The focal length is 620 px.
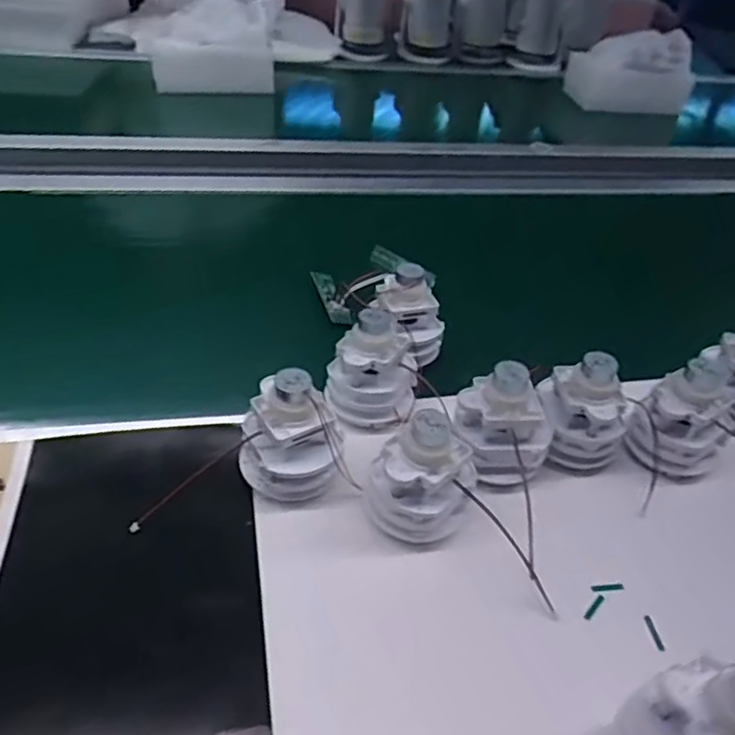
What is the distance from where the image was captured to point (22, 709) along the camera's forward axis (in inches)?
12.44

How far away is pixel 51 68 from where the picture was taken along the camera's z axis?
1.325 m

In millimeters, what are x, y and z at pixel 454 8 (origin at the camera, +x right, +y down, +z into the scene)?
(190, -787, 1365)

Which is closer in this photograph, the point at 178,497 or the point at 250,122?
the point at 178,497

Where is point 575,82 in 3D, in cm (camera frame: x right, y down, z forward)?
(40.2, -55.0, 120.2)

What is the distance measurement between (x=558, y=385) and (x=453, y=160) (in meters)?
0.640

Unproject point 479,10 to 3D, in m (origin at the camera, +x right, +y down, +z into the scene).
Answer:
(0.263, -0.833, 1.454)

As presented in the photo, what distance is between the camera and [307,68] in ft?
4.112

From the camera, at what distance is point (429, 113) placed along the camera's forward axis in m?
1.415

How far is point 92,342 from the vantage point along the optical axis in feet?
3.416

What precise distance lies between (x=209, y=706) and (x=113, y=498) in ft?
0.518

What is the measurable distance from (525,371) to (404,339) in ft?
0.336

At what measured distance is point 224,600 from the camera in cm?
36.7

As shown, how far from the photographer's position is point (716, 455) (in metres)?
0.472

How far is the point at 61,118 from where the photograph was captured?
4.738ft

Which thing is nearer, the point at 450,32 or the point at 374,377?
the point at 374,377

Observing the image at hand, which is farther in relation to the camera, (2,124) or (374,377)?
(2,124)

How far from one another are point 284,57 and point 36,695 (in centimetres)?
112.7

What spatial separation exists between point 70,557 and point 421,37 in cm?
128.6

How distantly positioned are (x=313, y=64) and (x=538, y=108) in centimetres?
58.9

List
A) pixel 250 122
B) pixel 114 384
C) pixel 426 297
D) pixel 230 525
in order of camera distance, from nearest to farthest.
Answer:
pixel 230 525, pixel 426 297, pixel 114 384, pixel 250 122

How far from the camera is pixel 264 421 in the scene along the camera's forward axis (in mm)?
400

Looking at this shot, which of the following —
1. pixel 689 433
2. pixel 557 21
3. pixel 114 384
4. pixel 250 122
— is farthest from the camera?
pixel 557 21
